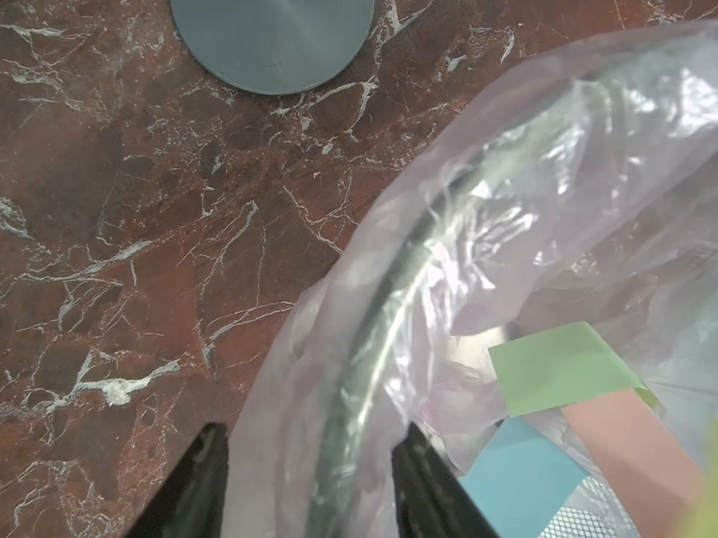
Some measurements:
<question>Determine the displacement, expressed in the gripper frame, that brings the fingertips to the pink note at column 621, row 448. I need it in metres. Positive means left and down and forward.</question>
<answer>-0.156, 0.087, 0.055</answer>
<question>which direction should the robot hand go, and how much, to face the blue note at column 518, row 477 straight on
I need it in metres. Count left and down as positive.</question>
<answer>-0.135, 0.153</answer>
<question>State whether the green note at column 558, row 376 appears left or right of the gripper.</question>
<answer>right</answer>
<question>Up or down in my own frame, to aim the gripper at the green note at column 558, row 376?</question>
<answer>down</answer>
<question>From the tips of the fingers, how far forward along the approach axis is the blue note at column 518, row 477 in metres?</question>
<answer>0.081</answer>
